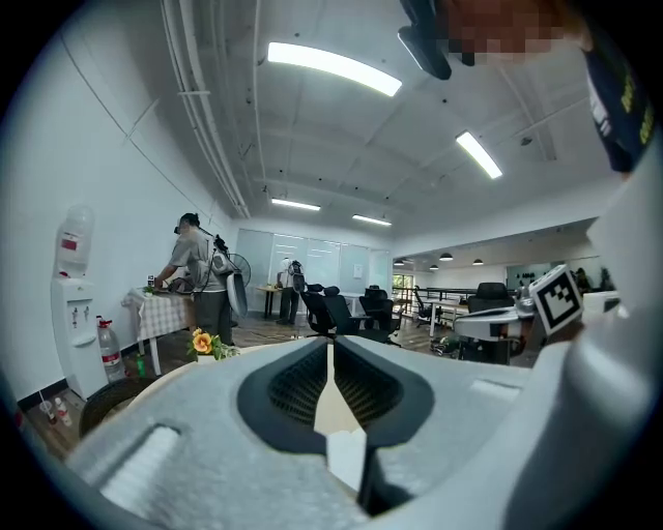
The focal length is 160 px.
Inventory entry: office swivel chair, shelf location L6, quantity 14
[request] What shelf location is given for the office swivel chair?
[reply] L6
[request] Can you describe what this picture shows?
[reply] A wide fisheye view over a gripper shows a bright office-like room with white walls, ceiling lights, black chairs, a water dispenser, and people standing near tables.
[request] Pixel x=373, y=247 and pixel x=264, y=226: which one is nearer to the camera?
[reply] pixel x=264, y=226
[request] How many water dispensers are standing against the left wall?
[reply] Just one
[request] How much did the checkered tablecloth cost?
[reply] Can't tell from the photo
